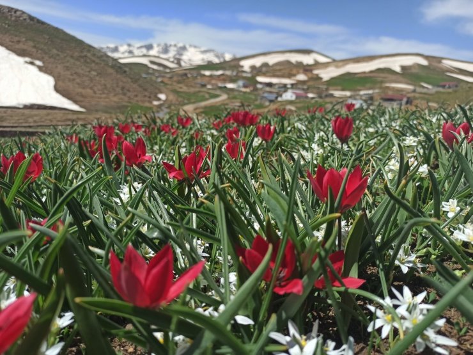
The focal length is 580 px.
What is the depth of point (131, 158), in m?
0.486
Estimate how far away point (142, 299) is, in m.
0.446
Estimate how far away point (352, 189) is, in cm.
45.9
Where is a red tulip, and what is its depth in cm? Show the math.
Location: (149, 277)
Endpoints: (112, 276), (195, 279)
Size in the image = √((195 − 112)² + (279 − 276)²) = 83 px
Physical size ≈ 6.4 cm
Distance = focal length × physical size / size in the image = 580 × 6.4 / 83 = 44.7 cm
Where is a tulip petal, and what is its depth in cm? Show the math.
Location: (159, 279)
Endpoints: (152, 305), (168, 244)
Size in the image = √((168 − 152)² + (305 − 244)²) = 63 px
Physical size ≈ 4.8 cm
Distance = focal length × physical size / size in the image = 580 × 4.8 / 63 = 44.2 cm
